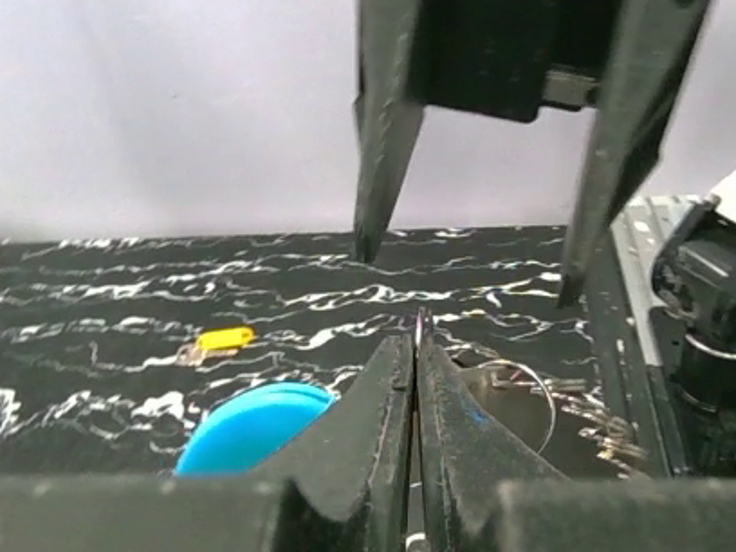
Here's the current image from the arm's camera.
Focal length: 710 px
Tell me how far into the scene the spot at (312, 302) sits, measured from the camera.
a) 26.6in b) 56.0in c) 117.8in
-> a
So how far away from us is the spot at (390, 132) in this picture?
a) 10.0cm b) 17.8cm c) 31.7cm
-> b
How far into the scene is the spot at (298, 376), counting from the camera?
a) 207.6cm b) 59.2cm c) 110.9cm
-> b
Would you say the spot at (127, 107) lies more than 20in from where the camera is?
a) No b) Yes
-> b
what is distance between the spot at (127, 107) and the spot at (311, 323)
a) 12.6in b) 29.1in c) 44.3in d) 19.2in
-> a
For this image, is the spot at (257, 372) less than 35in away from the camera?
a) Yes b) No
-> a
